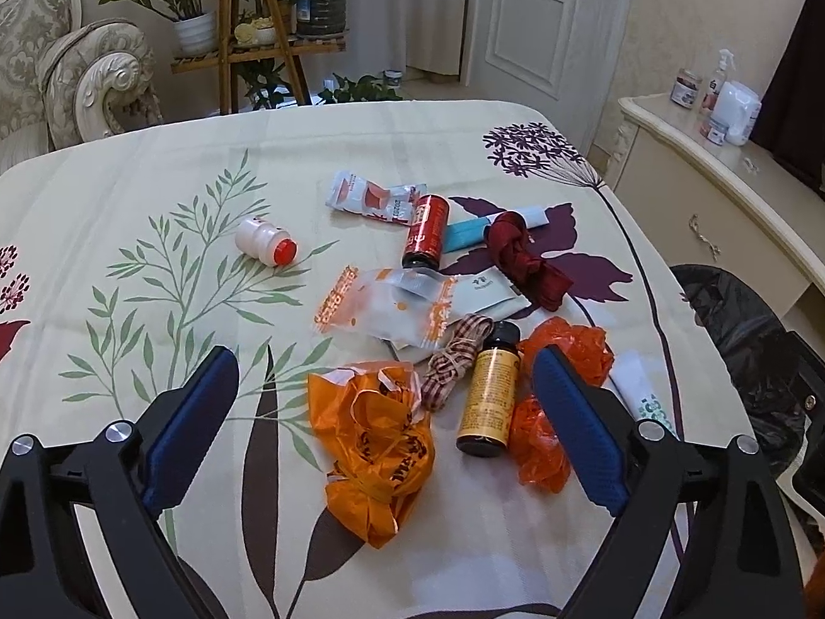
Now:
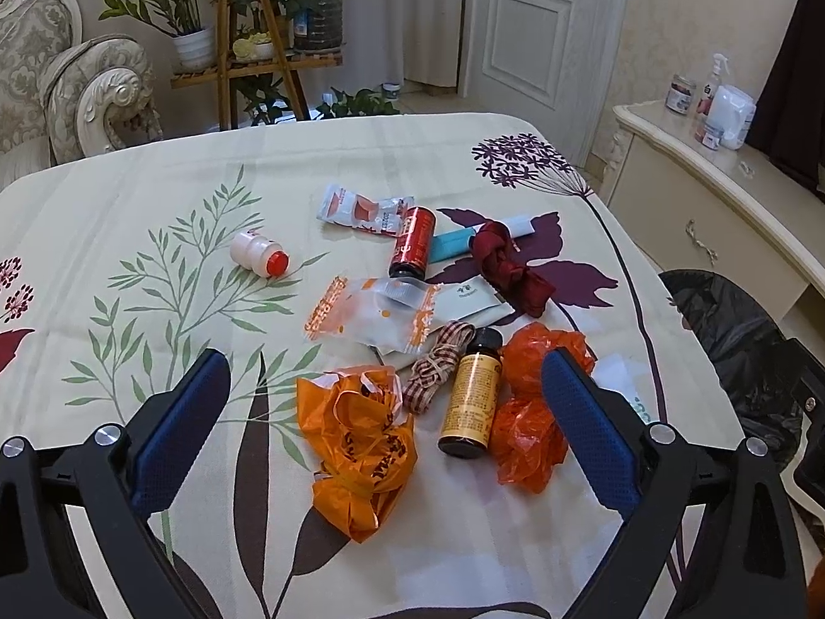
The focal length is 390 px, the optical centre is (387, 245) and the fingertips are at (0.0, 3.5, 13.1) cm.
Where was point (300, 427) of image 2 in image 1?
[311, 425]
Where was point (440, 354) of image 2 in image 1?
[458, 349]
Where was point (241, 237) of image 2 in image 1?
[247, 225]
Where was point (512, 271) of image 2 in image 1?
[529, 264]
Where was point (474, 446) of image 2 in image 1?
[494, 445]
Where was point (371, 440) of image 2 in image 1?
[390, 440]
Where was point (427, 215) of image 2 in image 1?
[441, 203]
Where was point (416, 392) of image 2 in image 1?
[432, 388]
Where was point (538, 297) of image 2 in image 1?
[555, 290]
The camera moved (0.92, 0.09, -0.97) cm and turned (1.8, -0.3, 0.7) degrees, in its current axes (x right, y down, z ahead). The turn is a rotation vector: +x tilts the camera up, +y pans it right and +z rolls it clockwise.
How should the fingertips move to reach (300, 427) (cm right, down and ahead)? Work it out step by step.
Same point in image 1: (311, 425)
Lens distortion: too large to triangulate
Depth ~ 17.0 cm
Right of the camera ~ -4.2 cm
Down from the camera ~ 8.7 cm
From the fingertips = (right, down, depth) - fingertips = (-4.2, 8.7, 17.0) - (0.0, 3.5, 13.1) = (-4.2, 5.2, 3.9) cm
Between the fingers? no
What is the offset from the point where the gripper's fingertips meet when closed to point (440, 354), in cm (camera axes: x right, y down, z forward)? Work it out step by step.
Same point in image 1: (458, 349)
Lens distortion: small
Corrected for the turn = (458, 349) rotated by (-1.8, 0.3, -0.7) degrees = (462, 361)
Parallax in x = 462 - 440 = 22 px
Pixels from centre = 462 - 387 = 75 px
Depth = (focal length * move right - pixels from centre * move ahead) / parallax = (390 * 0.92 - 75 * (-0.97)) / 22 = (358.8 - (-72.75)) / 22 = 431.55 / 22 = 19.6 cm
Right of the camera ~ 2.8 cm
Down from the camera ~ 5.7 cm
From the fingertips = (right, down, depth) - fingertips = (2.8, 5.7, 19.6) - (0.0, 3.5, 13.1) = (2.8, 2.2, 6.5) cm
Between the fingers? no
